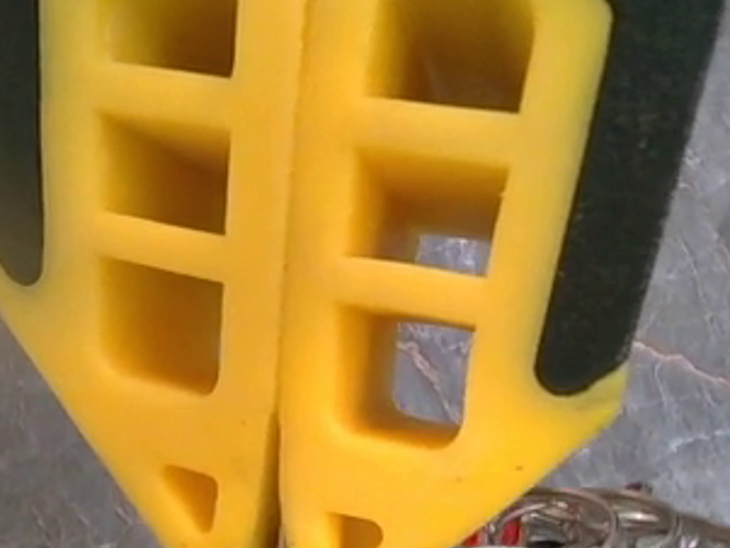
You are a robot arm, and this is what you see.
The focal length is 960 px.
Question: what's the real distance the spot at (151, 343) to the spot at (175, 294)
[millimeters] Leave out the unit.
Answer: 5

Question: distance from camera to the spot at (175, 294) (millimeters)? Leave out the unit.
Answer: 82

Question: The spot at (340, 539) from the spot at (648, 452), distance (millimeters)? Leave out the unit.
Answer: 226

